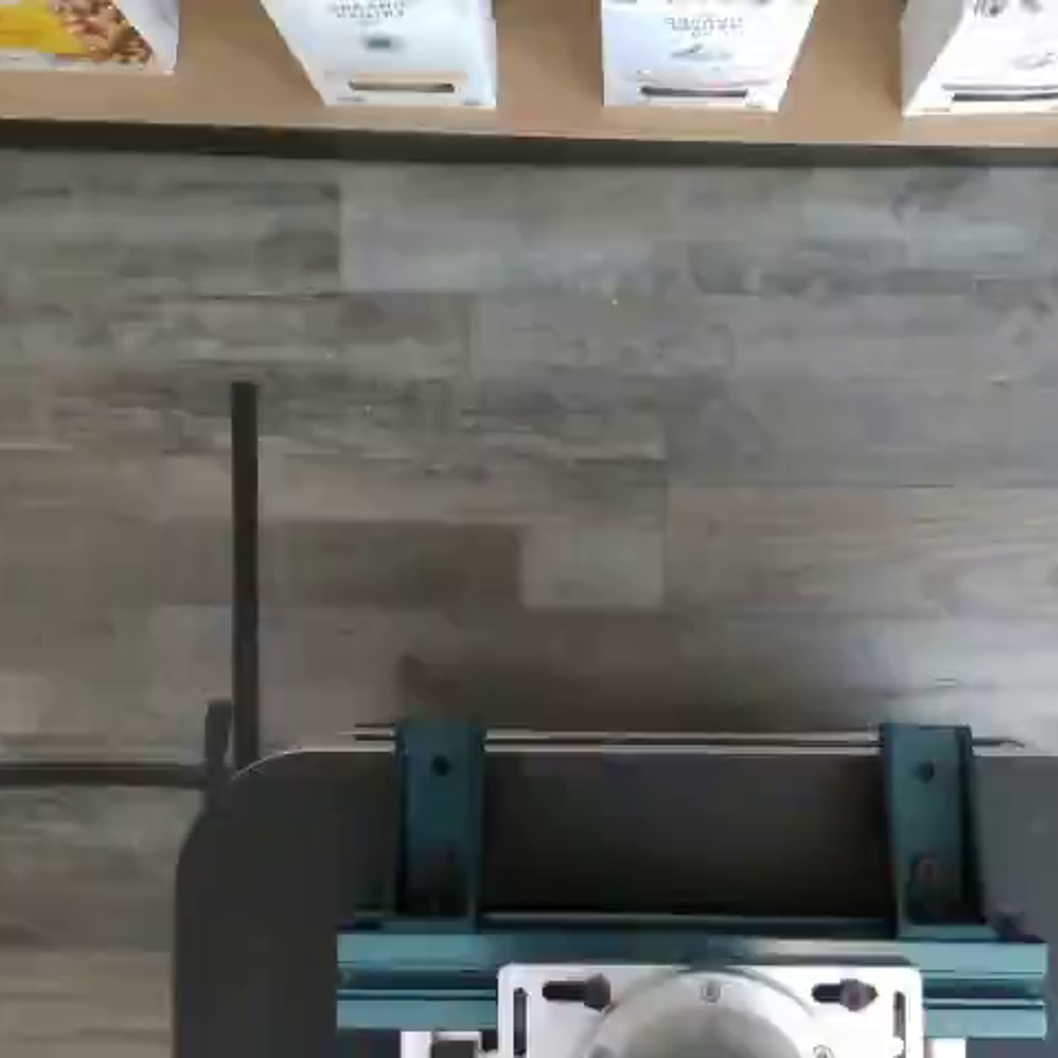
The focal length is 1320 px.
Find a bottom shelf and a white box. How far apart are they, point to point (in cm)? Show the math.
Bottom shelf: pixel (545, 111), depth ~ 92.6 cm
White box: pixel (406, 49), depth ~ 82.2 cm
Gap in the image plane ~ 8.2 cm
Depth gap = 92.6 - 82.2 = 10.4 cm
Total distance = sqrt(gap in the image plane**2 + depth gap**2) = sqrt(8.2**2 + 10.4**2) = 13.2 cm
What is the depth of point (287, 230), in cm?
100.1
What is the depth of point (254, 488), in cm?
100.0
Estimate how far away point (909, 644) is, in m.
0.99
